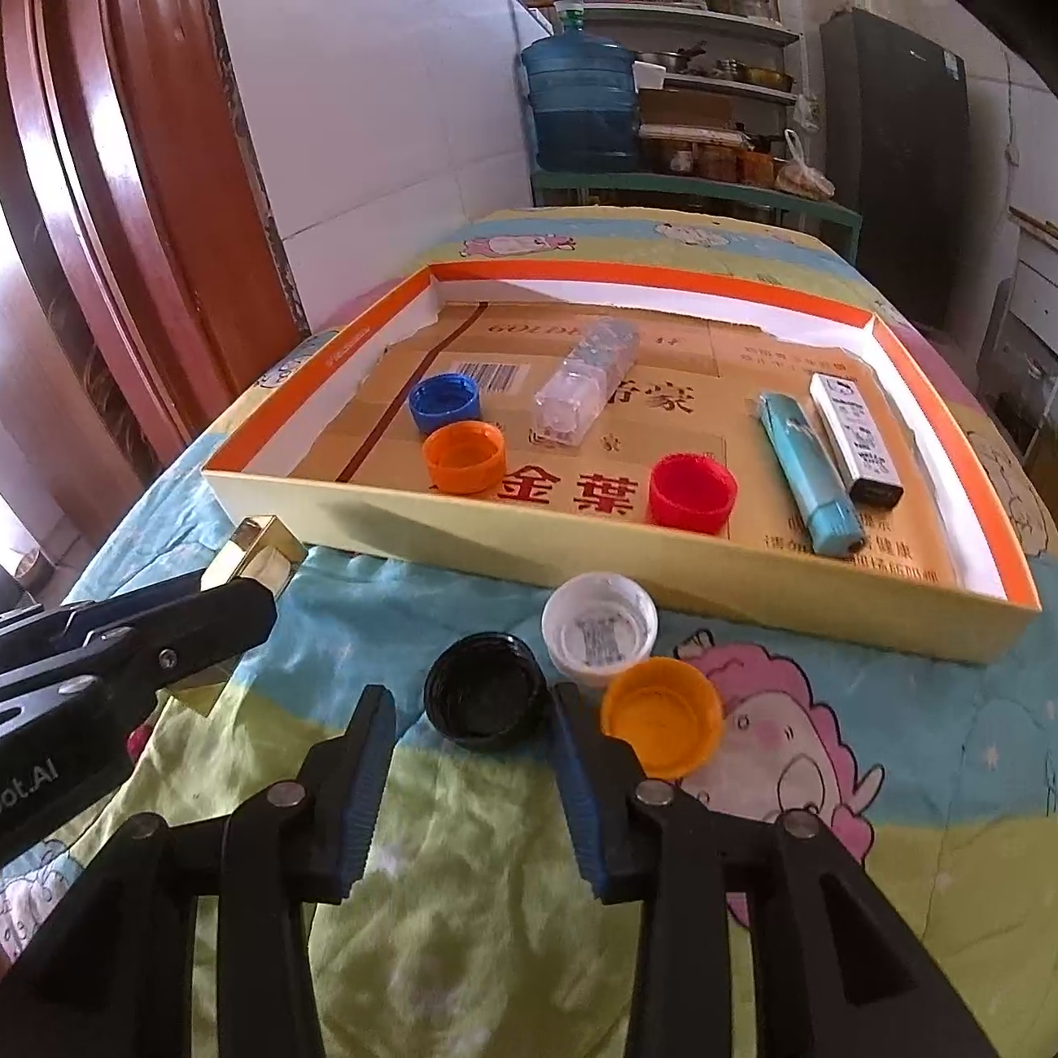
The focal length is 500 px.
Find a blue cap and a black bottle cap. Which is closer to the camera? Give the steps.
Blue cap: pixel (440, 398), depth ≈ 21.3 cm
Black bottle cap: pixel (486, 688), depth ≈ 12.2 cm
Depths: 12.2 < 21.3
Closer to the camera: black bottle cap
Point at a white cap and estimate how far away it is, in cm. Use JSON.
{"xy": [599, 622], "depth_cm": 13.5}
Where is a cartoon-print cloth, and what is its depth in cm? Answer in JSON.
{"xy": [544, 964], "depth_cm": 8.5}
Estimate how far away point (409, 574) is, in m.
0.16
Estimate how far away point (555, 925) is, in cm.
9.1
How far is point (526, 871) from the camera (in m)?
0.10
